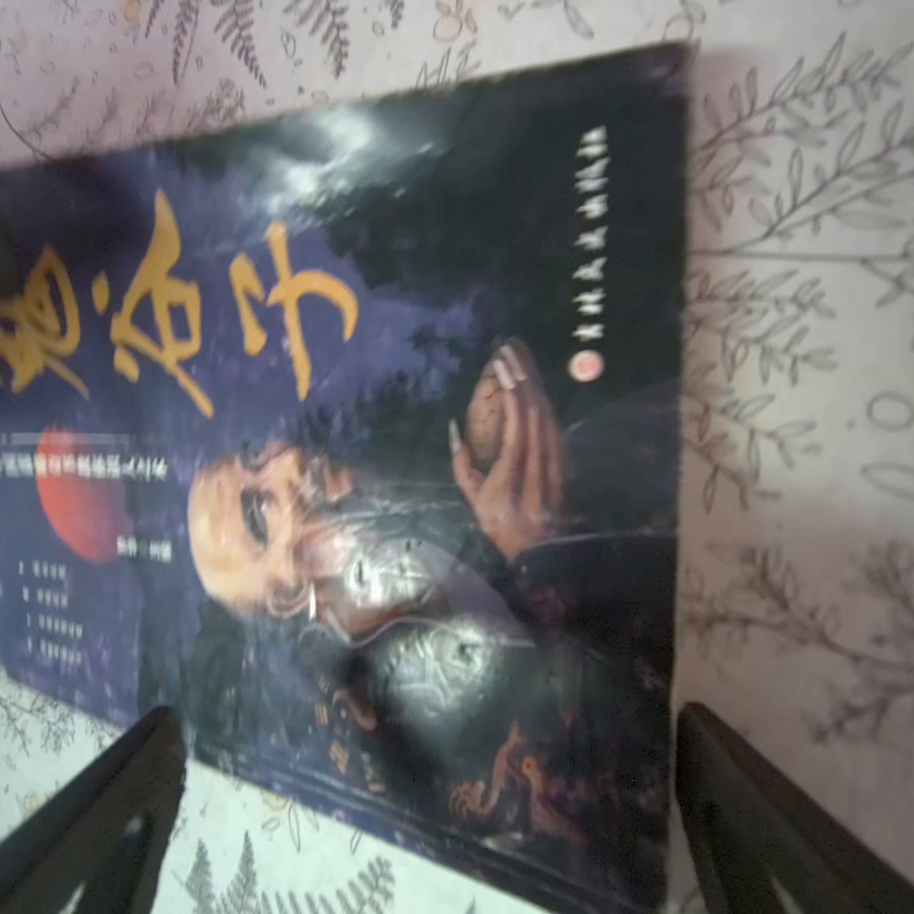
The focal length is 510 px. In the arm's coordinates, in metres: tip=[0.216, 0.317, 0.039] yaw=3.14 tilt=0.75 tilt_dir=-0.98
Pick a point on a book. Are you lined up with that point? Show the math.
Book: at (305, 420)
Where the gripper would land, going straight down: (450, 714)
Gap right in the picture ~ -0.030 m
Gap up in the picture ~ 0.058 m
Picture right, in the arm's axes = (cos(yaw), sin(yaw)) = (cos(3.14), sin(3.14)) = (-1.000, 0.002)
Picture up, in the arm's axes = (-sin(yaw), cos(yaw)) = (-0.002, -1.000)
Move = gap right * picture right + gap up * picture up = -0.030 * (-1.000, 0.002) + 0.058 * (-0.002, -1.000) = (0.030, -0.058) m
Target = tip + move = (0.216, 0.317) + (0.030, -0.058) = (0.246, 0.259) m
Length of the move = sqrt(0.030**2 + (-0.058)**2) = 0.065 m
Lined up (within 0.02 m)? 0.065 >= 0.02, so no
